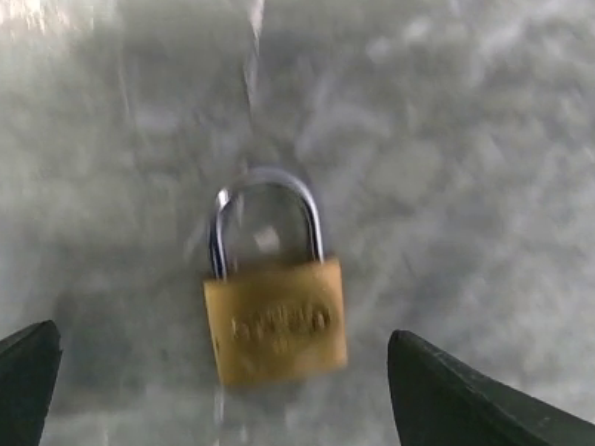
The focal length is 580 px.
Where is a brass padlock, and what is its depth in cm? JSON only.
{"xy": [274, 317], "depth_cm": 15.2}
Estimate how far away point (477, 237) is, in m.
0.169
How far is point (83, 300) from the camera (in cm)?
15.4
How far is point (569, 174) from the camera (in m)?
0.168
